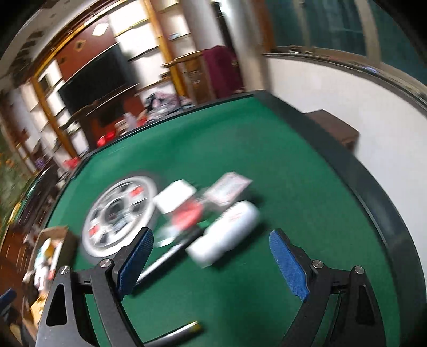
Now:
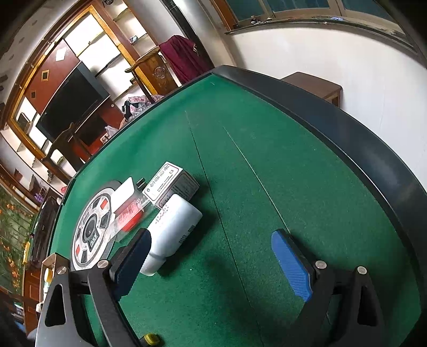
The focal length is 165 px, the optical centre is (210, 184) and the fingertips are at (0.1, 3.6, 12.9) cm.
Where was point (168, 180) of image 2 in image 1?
[236, 187]
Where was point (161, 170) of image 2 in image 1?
[226, 178]
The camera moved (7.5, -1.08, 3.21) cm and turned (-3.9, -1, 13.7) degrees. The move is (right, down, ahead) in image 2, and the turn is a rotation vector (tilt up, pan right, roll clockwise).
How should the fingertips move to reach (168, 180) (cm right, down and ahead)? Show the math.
In image 1: (236, 187)
Lens distortion: small
Without the rotation = (236, 187) rotated by (3.9, 1, -13.7) degrees = (238, 169)
Disparity in x = 238 − 168 = 70 px
Pixels from centre = 238 − 210 = 28 px
Depth = (focal length × move right − pixels from centre × move ahead) ÷ disparity = (165 × 7.5 − 28 × 3.21) ÷ 70 = (1237.5 − 89.88) ÷ 70 = 1147.62 ÷ 70 = 16.4 cm
Right of the camera = (x − centre x) × depth ÷ focal length = (168 − 210) × 16.4 ÷ 165 = -4.2 cm
Down from the camera = (y − centre y) × depth ÷ focal length = (180 − 184) × 16.4 ÷ 165 = -0.4 cm
Offset = (right, down, depth) − fingertips = (-4.2, -0.4, 16.4) − (0.1, 3.6, 12.9) = (-4.3, -4.0, 3.5) cm
Would closing now pinch that exact spot? no
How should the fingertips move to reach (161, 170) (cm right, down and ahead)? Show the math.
In image 1: (226, 178)
Lens distortion: small
Without the rotation = (226, 178) rotated by (3.9, 1, -13.7) degrees = (226, 163)
Disparity in x = 226 − 161 = 65 px
Pixels from centre = 226 − 210 = 16 px
Depth = (focal length × move right − pixels from centre × move ahead) ÷ disparity = (165 × 7.5 − 16 × 3.21) ÷ 65 = (1237.5 − 51.36) ÷ 65 = 1186.14 ÷ 65 = 18.2 cm
Right of the camera ≈ -5.6 cm
Down from the camera ≈ -1.6 cm
Offset = (right, down, depth) − fingertips = (-5.6, -1.6, 18.2) − (0.1, 3.6, 12.9) = (-5.7, -5.2, 5.3) cm
Would closing now pinch that exact spot? no
